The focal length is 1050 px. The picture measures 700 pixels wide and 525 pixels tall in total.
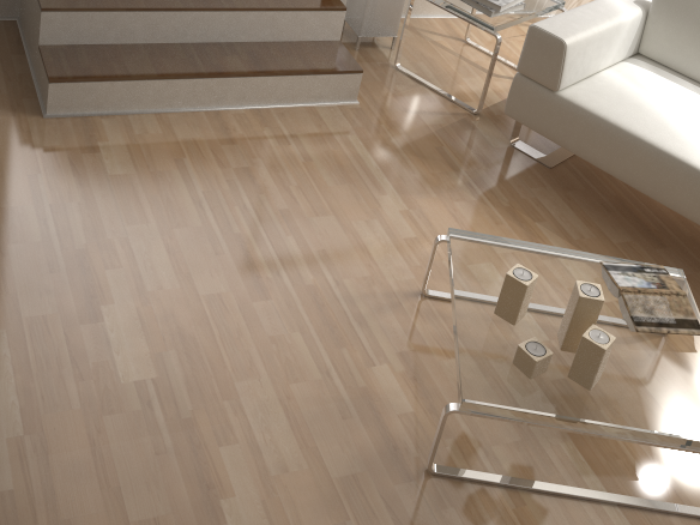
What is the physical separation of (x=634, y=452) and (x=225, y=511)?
112 centimetres

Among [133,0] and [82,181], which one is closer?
[82,181]

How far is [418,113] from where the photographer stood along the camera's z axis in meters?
4.21

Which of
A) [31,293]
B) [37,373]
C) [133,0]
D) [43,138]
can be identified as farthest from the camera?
[133,0]

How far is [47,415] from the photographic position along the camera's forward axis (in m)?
2.69

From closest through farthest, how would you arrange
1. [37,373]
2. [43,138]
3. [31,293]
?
[37,373]
[31,293]
[43,138]

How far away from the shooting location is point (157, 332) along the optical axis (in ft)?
9.77

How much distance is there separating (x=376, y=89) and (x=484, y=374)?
1.87 metres

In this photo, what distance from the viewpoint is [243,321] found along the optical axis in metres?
3.08

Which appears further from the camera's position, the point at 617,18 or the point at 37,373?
the point at 617,18

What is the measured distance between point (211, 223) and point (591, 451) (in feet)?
4.33

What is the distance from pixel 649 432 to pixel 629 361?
24cm

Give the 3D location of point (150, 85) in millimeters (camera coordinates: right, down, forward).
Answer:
(-722, -629, 3763)

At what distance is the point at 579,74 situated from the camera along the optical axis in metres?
3.81

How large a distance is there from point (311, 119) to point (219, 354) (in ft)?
4.34

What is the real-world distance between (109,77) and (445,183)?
126cm

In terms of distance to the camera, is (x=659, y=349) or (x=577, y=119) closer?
(x=659, y=349)

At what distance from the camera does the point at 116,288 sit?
308 centimetres

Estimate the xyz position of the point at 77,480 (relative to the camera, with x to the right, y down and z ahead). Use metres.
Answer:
(-0.62, 0.48, 2.57)

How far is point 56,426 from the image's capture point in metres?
2.68

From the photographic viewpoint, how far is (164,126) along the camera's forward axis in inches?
149

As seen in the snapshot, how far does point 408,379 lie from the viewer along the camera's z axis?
302 centimetres

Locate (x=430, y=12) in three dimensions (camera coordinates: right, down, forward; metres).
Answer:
(0.39, -1.19, 4.97)
